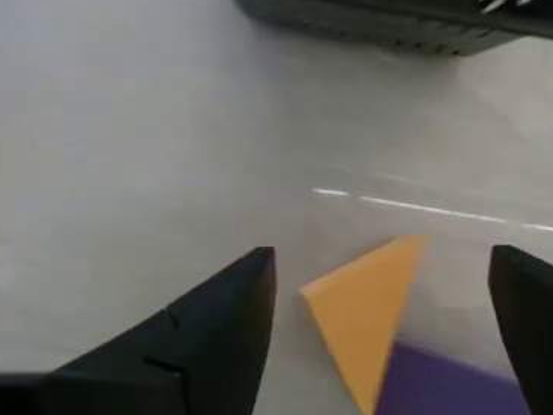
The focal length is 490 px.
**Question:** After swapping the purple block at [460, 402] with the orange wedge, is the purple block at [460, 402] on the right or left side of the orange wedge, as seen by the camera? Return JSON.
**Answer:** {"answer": "left"}

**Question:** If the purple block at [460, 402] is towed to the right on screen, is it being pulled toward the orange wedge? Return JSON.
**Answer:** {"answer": "no"}

